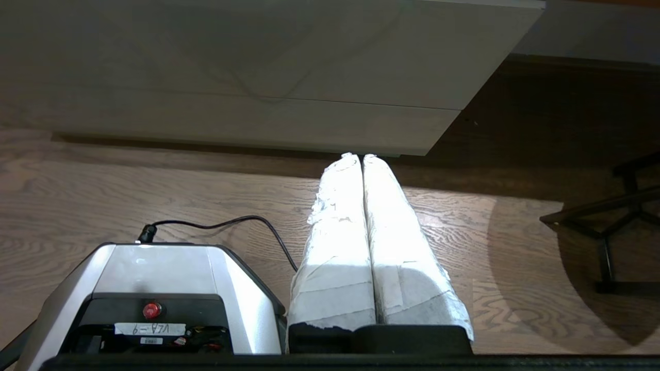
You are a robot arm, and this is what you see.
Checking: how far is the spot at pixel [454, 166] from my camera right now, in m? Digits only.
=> 0.942
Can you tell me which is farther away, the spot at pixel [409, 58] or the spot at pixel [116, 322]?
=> spot at pixel [116, 322]
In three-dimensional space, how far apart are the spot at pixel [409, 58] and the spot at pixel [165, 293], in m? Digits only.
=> 0.591
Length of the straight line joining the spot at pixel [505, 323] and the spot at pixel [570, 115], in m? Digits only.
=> 0.645
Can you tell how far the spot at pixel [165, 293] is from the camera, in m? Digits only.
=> 0.618
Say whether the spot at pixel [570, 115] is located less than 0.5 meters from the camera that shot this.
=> No
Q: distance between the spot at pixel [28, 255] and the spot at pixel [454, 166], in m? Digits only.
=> 1.188
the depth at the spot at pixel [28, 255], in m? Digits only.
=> 0.875
